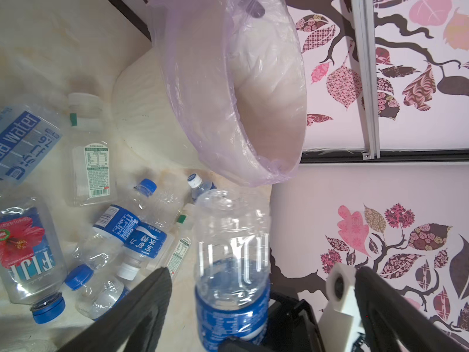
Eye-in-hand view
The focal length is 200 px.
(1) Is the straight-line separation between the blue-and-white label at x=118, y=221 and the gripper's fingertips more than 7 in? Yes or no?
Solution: Yes
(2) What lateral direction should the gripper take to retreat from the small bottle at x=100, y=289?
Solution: Right
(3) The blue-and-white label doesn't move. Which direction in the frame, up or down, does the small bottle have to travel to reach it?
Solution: Up
